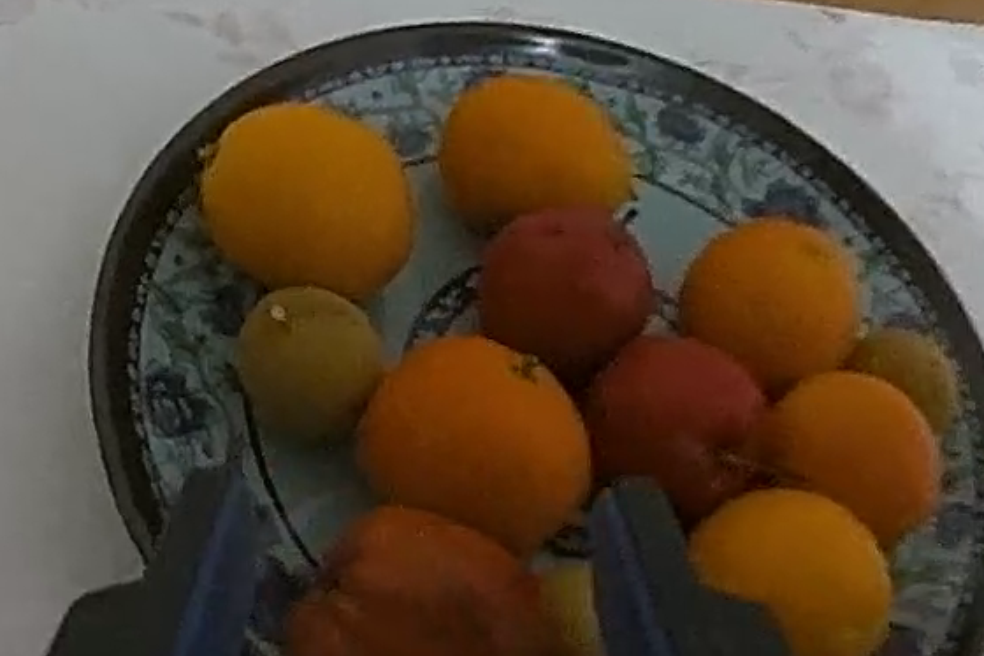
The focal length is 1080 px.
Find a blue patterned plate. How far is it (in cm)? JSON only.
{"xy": [717, 162], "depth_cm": 24.0}
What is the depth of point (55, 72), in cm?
23.4
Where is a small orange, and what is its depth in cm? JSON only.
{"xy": [775, 289], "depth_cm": 18.6}
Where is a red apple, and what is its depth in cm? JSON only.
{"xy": [679, 408], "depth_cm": 16.5}
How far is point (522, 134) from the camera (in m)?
0.199
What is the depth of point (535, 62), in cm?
24.3
